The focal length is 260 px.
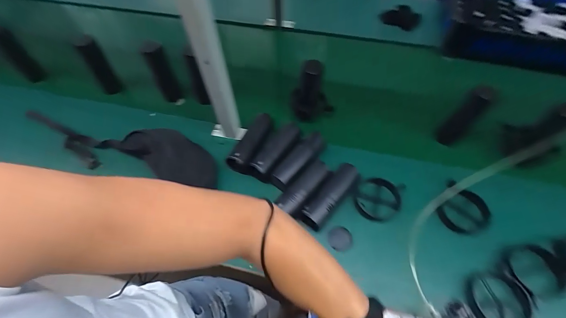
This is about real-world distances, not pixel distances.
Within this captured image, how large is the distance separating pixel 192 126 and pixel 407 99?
0.692m

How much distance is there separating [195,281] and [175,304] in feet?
0.432

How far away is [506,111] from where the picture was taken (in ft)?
2.264

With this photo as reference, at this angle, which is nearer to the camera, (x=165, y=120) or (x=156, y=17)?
(x=165, y=120)

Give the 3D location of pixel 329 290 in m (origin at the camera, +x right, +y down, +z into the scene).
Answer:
(0.049, 0.139, 0.272)

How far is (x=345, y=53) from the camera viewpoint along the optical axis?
1.045 m

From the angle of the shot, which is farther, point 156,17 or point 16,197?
point 156,17

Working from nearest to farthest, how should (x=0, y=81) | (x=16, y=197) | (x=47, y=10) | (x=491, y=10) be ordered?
1. (x=16, y=197)
2. (x=0, y=81)
3. (x=491, y=10)
4. (x=47, y=10)

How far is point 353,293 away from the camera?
28.1 centimetres

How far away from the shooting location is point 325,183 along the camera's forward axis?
56.8 cm

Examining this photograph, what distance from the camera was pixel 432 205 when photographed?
0.490 metres

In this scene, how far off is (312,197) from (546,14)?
133.8 centimetres

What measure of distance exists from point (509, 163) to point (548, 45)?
81.2 centimetres

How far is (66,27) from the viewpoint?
1.164 metres

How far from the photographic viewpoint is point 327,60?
1.108 meters

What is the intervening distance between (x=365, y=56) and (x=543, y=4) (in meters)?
0.816

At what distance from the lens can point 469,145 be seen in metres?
0.705

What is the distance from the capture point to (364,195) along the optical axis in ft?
1.968

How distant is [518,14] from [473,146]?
78.1 cm

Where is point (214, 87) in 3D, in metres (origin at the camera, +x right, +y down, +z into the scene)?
(-0.152, -0.159, 0.572)

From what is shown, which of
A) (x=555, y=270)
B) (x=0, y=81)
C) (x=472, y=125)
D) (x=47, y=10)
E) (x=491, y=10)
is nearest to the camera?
(x=555, y=270)

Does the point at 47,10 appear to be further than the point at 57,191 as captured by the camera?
Yes

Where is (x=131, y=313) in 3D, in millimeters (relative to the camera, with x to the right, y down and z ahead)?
(-216, 220, 367)
